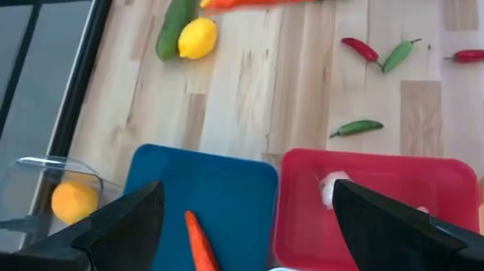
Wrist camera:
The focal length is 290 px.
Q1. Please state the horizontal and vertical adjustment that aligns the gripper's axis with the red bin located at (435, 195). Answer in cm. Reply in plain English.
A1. The sideways and vertical offset from the gripper's axis to the red bin located at (435, 195) is 23.6 cm right and 11.4 cm down.

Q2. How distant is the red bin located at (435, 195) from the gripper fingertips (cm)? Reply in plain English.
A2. The gap between the jaw tips and the red bin located at (435, 195) is about 32.9 cm.

